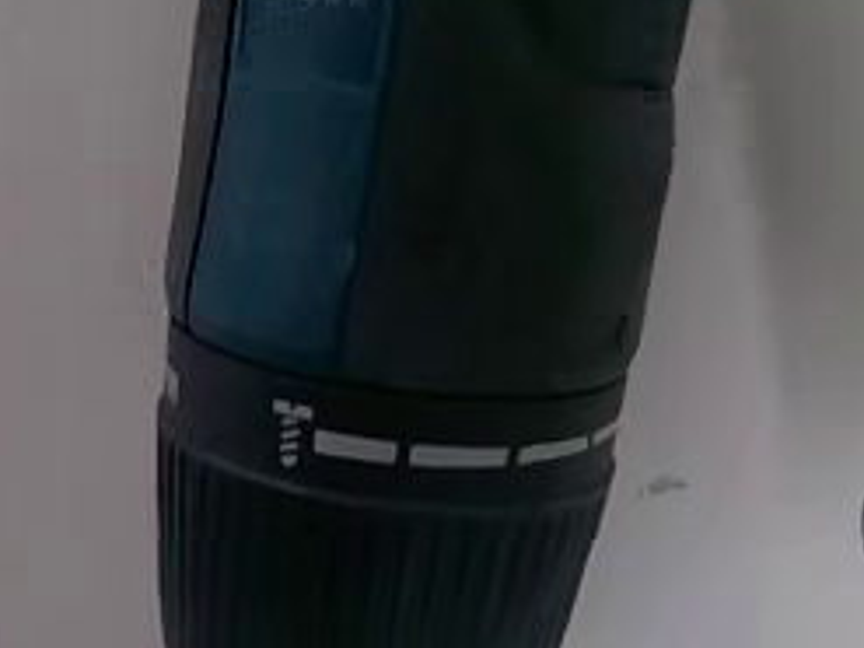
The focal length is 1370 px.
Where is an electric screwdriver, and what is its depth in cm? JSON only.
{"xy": [456, 173], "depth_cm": 10.1}
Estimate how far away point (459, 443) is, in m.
0.11
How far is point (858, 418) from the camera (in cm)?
12.6
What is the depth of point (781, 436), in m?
0.13
